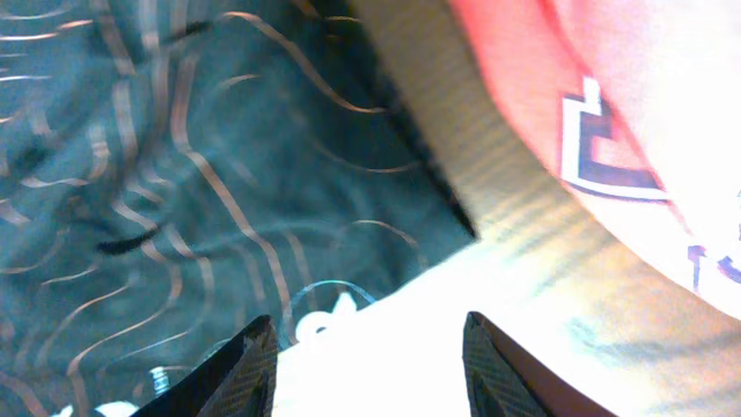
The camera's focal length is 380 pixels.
| the cloth seen at (222, 198) relative offset (hand frame) | left 2 in; up 0 in; forward 3 in |
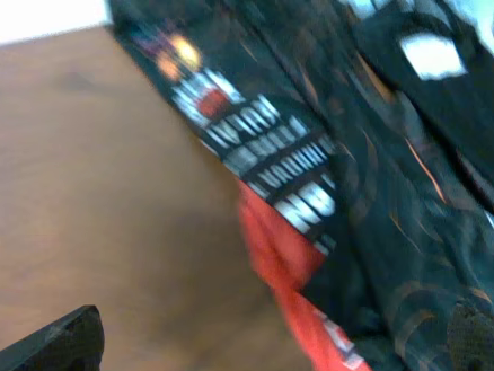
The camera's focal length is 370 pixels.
| the white label seen at (429, 50) relative offset (hand frame) | right 5 in; up 2 in; forward 11 in |
